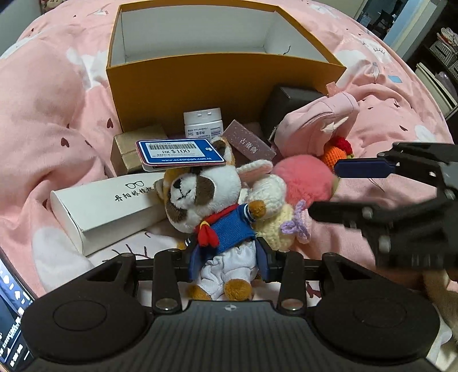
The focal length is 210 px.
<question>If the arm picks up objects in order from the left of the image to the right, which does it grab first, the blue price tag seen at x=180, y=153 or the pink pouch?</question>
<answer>the blue price tag</answer>
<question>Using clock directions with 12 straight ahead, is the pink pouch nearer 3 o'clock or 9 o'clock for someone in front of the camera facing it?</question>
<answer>9 o'clock</answer>
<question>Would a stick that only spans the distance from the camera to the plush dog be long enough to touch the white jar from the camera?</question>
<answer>no</answer>
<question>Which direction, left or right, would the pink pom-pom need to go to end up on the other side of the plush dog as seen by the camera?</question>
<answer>left</answer>
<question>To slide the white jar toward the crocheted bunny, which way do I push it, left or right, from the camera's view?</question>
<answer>right</answer>
